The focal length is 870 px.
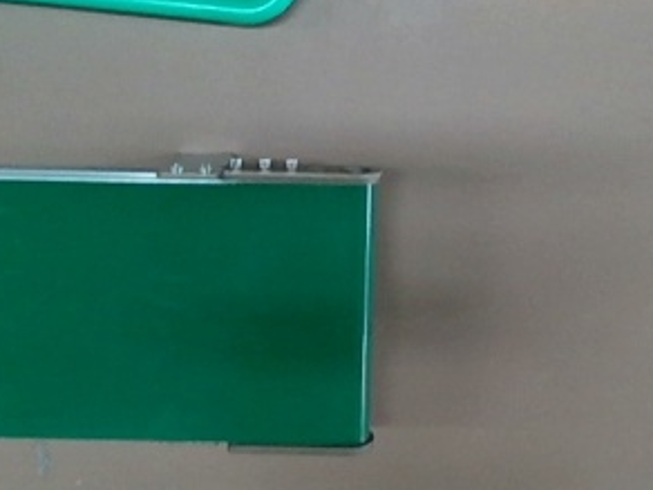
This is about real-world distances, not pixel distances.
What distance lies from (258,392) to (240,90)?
173mm

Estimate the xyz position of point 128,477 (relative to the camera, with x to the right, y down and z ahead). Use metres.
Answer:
(-0.130, 0.154, 0.579)

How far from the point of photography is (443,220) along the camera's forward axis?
52.1cm

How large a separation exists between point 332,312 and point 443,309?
9.8cm

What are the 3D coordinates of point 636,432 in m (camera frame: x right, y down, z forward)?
(0.202, 0.122, 0.554)

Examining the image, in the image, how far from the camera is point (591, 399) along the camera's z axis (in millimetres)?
549

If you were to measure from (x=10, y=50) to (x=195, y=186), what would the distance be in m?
0.152

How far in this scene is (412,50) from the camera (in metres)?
0.495

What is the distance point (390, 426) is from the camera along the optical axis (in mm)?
560

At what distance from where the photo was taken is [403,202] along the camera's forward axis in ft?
1.704

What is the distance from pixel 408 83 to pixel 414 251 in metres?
0.101

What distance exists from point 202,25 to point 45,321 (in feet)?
0.610

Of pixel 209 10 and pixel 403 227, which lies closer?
pixel 209 10

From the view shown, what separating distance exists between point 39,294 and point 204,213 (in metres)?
0.101

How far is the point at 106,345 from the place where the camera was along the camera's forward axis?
0.475 meters

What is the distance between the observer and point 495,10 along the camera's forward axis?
487mm

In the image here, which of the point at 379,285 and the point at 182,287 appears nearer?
the point at 182,287

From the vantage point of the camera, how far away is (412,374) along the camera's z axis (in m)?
0.549

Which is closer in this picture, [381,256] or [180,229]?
[180,229]

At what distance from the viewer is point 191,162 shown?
518mm

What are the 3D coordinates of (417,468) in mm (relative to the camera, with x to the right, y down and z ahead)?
(60, 147, 567)
